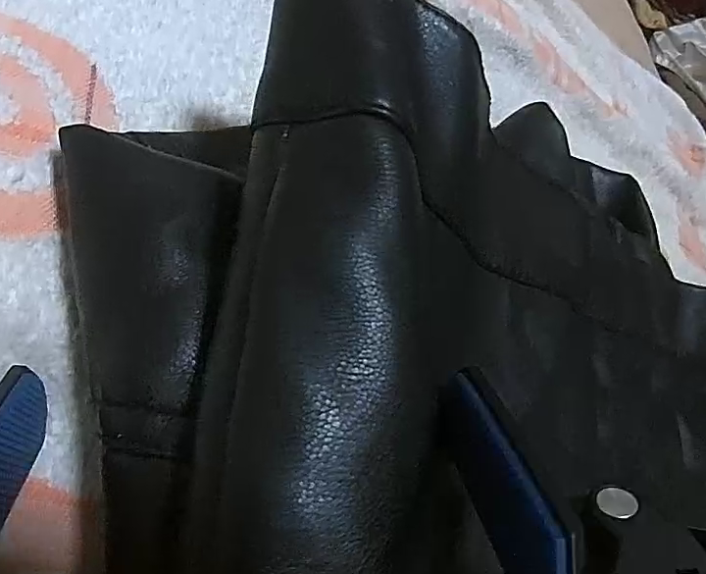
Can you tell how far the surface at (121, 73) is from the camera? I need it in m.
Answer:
about 0.140 m
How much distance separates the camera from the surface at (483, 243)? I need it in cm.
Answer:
about 14.9 cm
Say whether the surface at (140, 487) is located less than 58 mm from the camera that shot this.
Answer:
no
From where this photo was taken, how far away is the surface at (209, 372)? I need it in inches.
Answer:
about 3.9 in
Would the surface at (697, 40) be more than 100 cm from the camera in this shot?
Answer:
yes
